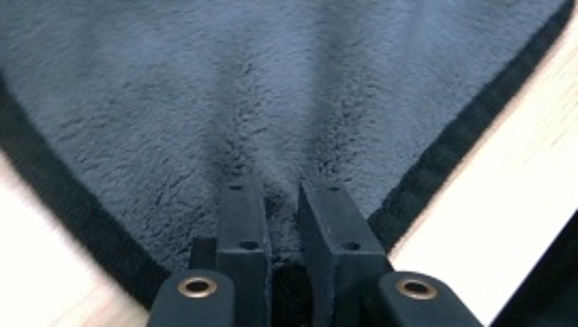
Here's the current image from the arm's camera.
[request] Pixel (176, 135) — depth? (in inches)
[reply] 5 inches
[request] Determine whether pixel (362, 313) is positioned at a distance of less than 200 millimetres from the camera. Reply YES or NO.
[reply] YES
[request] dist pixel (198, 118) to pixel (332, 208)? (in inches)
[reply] 2 inches
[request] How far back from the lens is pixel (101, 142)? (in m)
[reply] 0.11 metres
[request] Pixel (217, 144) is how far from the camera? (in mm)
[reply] 121 millimetres
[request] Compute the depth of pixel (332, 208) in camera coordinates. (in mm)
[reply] 88 millimetres
